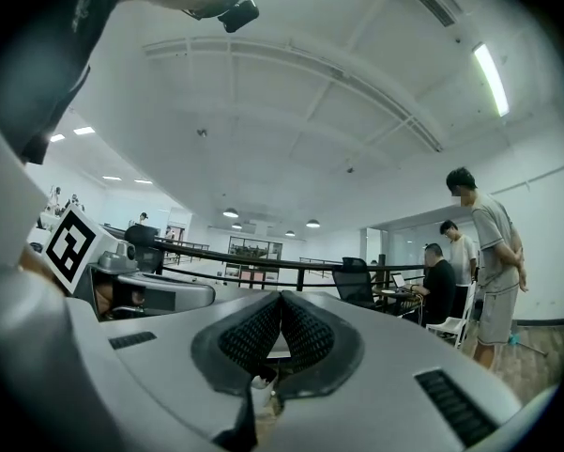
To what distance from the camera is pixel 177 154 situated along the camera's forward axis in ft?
9.784

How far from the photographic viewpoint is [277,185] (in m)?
4.854

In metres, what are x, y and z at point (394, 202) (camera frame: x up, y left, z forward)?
(0.568, -2.811, 2.960)

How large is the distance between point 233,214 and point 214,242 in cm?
195.5

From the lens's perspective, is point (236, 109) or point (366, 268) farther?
point (236, 109)

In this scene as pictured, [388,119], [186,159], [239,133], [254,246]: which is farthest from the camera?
[254,246]

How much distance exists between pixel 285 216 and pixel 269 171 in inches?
91.93

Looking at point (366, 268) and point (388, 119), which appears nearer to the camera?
point (366, 268)

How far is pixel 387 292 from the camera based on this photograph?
49.64 inches

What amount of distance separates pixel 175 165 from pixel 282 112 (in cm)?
319.3

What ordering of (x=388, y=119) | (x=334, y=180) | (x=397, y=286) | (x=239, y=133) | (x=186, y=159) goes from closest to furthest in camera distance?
(x=397, y=286) → (x=388, y=119) → (x=239, y=133) → (x=186, y=159) → (x=334, y=180)

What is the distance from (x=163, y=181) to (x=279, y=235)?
4.417 metres

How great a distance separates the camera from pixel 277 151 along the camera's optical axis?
329.5cm

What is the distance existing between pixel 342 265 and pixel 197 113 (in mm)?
3626

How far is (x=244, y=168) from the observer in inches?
159.91

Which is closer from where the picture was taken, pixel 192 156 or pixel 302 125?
pixel 302 125

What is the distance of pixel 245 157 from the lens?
3581 mm

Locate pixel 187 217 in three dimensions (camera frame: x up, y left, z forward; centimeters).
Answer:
(31.4, 377.2, 505.4)

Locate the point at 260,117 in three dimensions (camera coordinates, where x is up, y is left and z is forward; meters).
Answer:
(2.112, 0.430, 2.353)

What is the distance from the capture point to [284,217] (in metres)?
6.032

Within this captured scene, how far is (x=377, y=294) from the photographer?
135.8 centimetres

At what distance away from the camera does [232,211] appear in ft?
14.867

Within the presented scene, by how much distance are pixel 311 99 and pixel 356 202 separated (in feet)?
11.144
